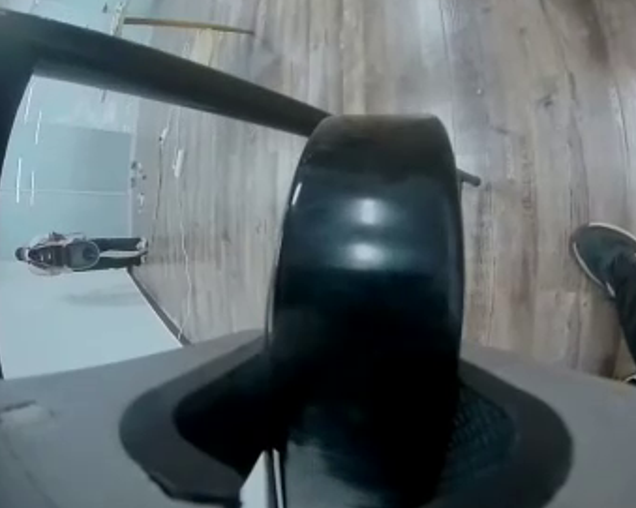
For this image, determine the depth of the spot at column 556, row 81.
I'd estimate 0.4 m.

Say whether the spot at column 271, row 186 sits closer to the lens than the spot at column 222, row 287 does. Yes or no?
yes

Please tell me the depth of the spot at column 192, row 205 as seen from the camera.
Approximately 2.0 m.

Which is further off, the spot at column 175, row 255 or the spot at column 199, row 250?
I'd go with the spot at column 175, row 255.

